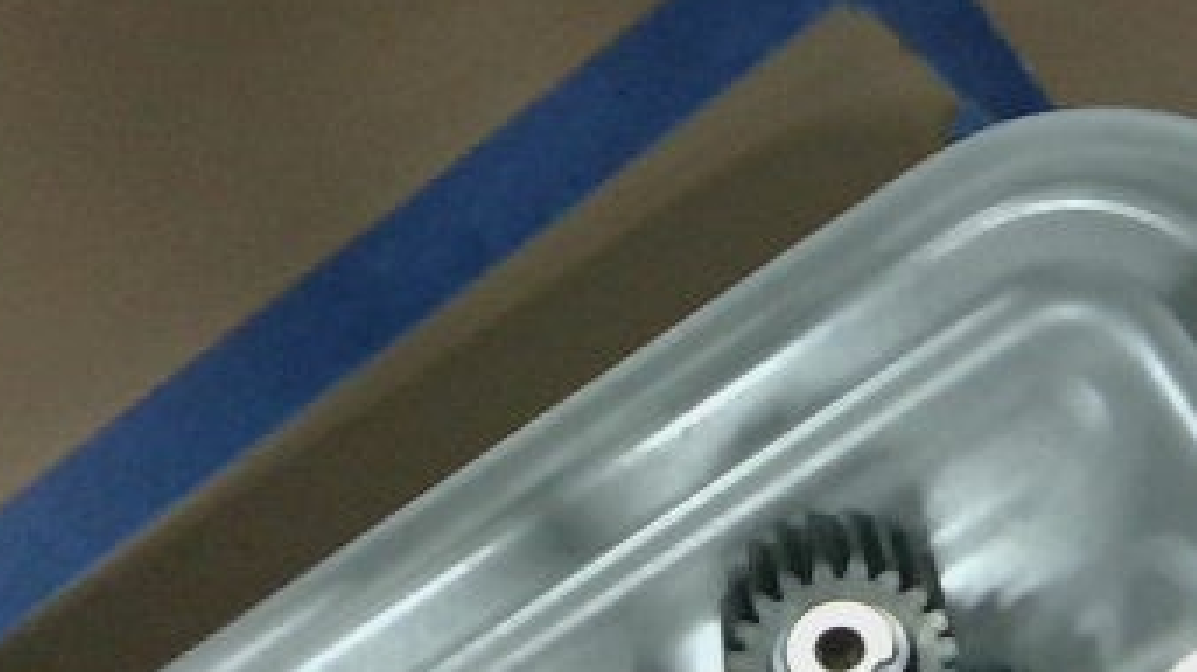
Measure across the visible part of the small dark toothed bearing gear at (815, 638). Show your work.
Actual size ≈ 2.0 cm
Opposite edges: (726, 638), (953, 638)
Size in the image = 953 − 726 = 227 px
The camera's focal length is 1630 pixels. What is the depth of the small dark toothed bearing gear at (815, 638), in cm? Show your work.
Depth = focal length × actual size / size in the image = 1630 × 2.0 / 227 = 14.4 cm
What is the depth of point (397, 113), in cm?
15.0
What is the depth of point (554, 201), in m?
0.152
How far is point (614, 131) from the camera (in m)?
0.151
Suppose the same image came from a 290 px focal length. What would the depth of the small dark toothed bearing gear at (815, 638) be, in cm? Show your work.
Depth = focal length × actual size / size in the image = 290 × 2.0 / 227 = 2.6 cm
